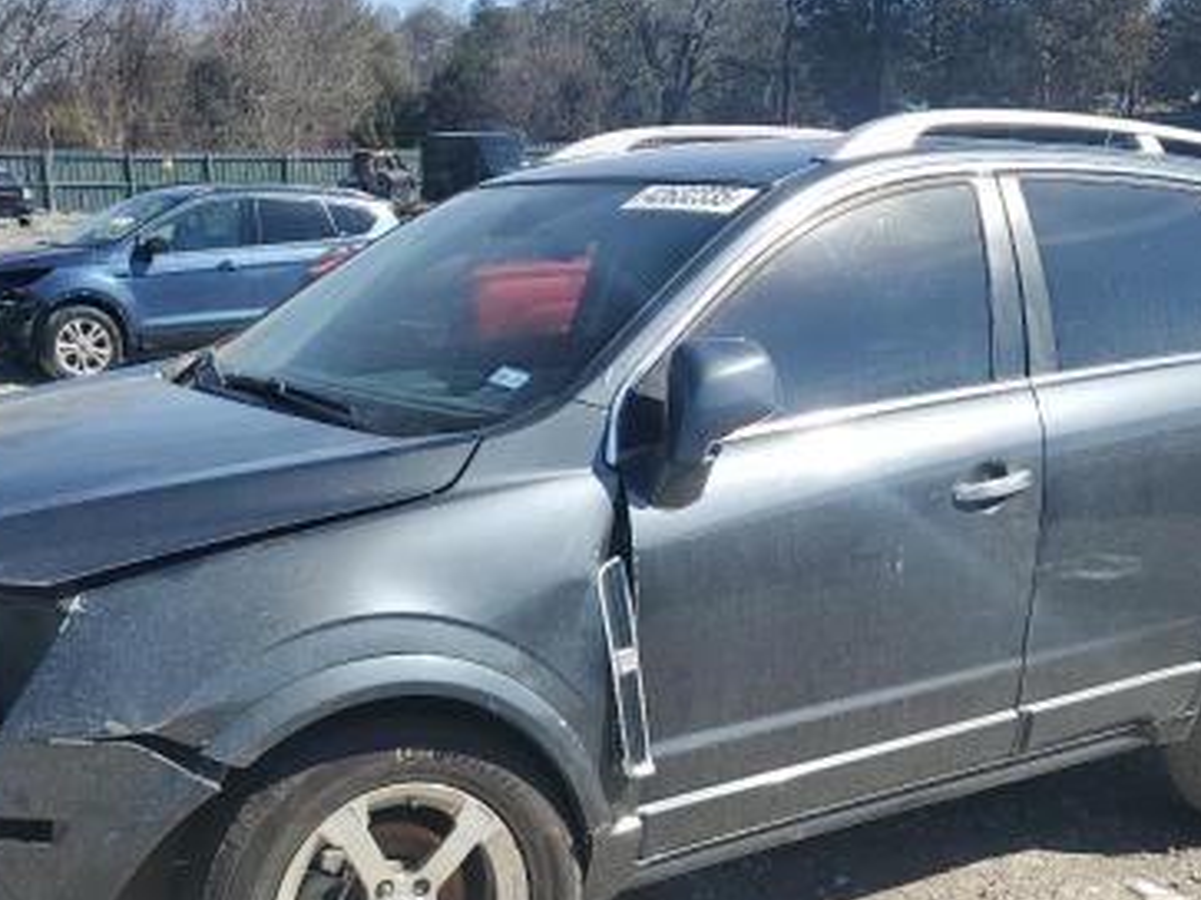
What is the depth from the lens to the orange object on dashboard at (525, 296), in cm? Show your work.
Edge pixels: (475, 290), (585, 290)
True size across the view ≈ 25.0 cm
Apparent size = 585 - 475 = 110 px
Focal length ≈ 1740 px
Depth = focal length · true size / apparent size = 1740 · 25.0 / 110 = 395.5 cm
